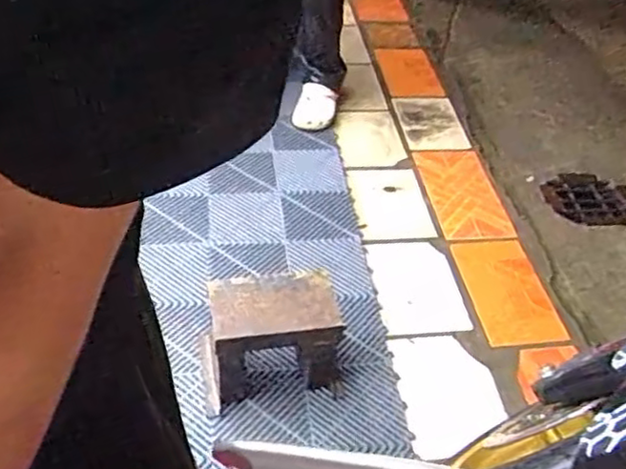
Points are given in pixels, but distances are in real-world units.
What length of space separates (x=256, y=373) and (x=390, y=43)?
5.830 ft

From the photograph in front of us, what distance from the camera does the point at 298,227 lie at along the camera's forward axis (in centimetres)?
179.3

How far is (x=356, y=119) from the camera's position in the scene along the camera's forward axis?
2360mm

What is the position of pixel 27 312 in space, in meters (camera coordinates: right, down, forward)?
(-0.115, 0.031, 0.265)

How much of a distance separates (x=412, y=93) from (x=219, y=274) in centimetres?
125.1

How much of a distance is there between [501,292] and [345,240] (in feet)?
1.369

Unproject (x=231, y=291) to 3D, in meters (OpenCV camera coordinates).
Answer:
(-0.160, 0.111, 1.293)

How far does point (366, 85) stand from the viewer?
241.6cm

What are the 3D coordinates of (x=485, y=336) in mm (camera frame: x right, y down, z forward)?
(405, 241, 1554)

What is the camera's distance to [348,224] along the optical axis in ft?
5.897

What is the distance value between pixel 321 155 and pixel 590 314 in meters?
0.888

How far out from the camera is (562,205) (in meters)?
2.019

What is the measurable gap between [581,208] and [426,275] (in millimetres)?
577

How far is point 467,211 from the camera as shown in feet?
6.316

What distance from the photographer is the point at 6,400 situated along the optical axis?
0.868ft

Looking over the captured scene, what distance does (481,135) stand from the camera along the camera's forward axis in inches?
88.79

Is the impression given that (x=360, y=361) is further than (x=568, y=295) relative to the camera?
No

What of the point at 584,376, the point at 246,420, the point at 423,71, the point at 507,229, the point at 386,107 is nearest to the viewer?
the point at 584,376

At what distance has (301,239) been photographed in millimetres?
1763

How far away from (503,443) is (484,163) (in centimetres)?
122.6

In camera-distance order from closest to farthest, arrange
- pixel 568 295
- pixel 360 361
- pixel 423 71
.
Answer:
pixel 360 361, pixel 568 295, pixel 423 71

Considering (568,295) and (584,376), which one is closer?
(584,376)

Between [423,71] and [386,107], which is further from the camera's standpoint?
[423,71]
